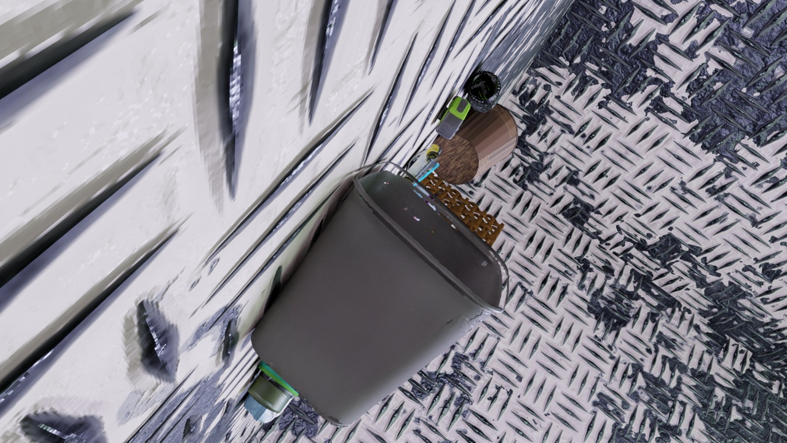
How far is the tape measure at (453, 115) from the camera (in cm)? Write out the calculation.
Edges: (464, 98), (442, 137)
True size: about 6.6 cm
Size in the image = sqrt((464 - 442)^2 + (137 - 98)^2) = 45 px
Focal length: about 560 px
Depth = focal length * true size / size in the image = 560 * 6.6 / 45 = 82.1 cm
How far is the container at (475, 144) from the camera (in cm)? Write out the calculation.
Edges: (435, 172), (514, 119)
True size: about 18.4 cm
Size in the image = sqrt((514 - 435)^2 + (172 - 119)^2) = 95 px
Depth = focal length * true size / size in the image = 560 * 18.4 / 95 = 108.5 cm
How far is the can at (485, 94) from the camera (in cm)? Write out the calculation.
Edges: (483, 70), (483, 112)
True size: about 7.0 cm
Size in the image = 112 - 70 = 42 px
Depth = focal length * true size / size in the image = 560 * 7.0 / 42 = 93.3 cm
